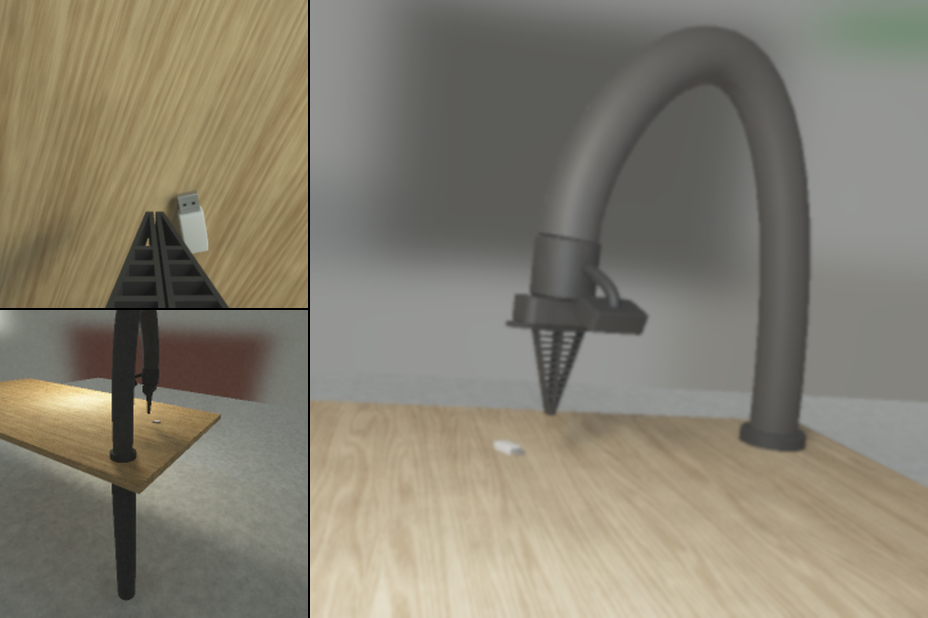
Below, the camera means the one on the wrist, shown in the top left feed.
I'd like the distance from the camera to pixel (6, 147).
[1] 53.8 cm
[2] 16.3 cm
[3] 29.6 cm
[2]
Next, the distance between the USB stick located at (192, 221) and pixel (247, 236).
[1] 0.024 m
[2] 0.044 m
[2]
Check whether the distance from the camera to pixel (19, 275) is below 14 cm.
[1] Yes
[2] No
[2]
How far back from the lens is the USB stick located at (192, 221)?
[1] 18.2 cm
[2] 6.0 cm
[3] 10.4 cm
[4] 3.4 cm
[1]
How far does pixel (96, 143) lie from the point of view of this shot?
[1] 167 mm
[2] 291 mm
[1]
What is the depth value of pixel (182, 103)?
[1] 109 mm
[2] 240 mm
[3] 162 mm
[3]
